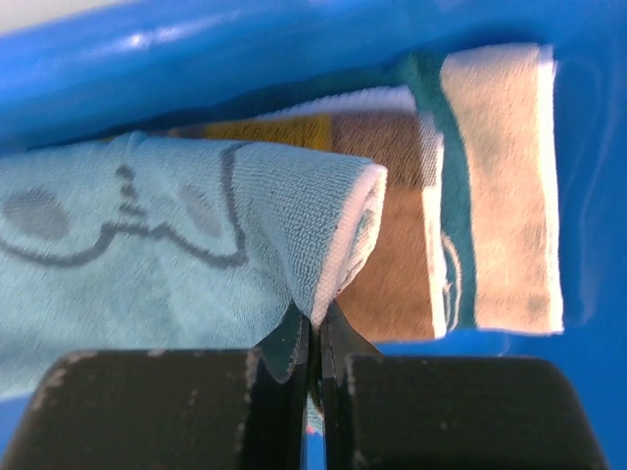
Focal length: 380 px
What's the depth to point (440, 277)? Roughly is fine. Roughly 8 inches.
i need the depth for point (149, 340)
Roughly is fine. Roughly 8 inches.
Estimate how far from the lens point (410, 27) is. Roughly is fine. Roughly 8 inches.
